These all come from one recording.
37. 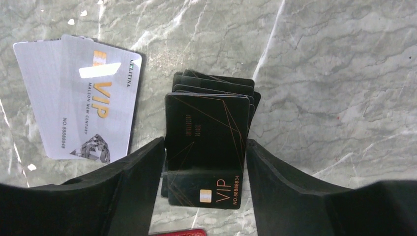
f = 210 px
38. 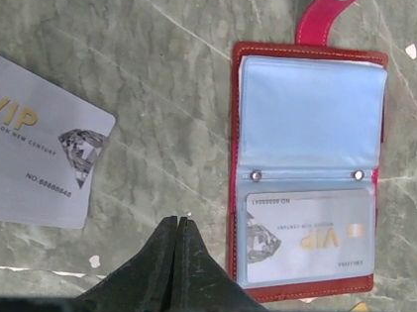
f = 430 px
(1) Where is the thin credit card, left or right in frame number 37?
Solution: left
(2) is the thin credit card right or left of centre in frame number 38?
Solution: right
